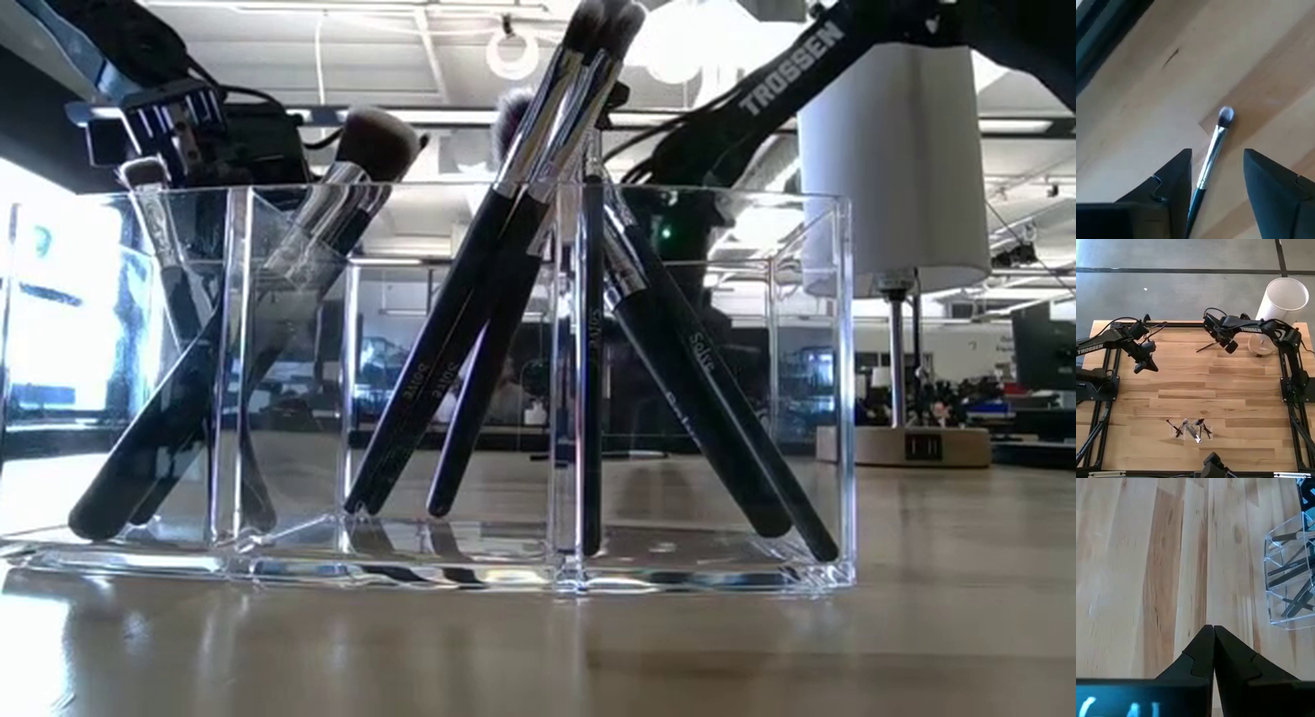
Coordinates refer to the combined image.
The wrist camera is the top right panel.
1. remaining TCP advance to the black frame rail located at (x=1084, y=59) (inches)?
The approach-axis offset between the TCP and the black frame rail located at (x=1084, y=59) is 2 in.
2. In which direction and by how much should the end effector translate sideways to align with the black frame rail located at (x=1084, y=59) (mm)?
Relative to the jaws, the side-to-side position of the black frame rail located at (x=1084, y=59) is 84 mm left.
